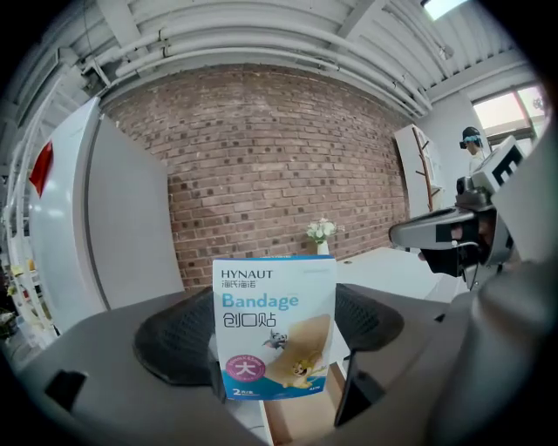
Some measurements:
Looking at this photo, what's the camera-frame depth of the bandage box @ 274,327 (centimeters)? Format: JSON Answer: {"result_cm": 7.1}
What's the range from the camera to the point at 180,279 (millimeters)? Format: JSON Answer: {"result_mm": 595}
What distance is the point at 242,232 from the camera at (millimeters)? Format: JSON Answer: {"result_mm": 753}
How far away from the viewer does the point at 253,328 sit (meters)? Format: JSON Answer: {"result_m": 0.069}
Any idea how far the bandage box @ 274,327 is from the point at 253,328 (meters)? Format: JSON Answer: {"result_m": 0.013}
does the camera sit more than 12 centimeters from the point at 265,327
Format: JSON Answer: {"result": false}
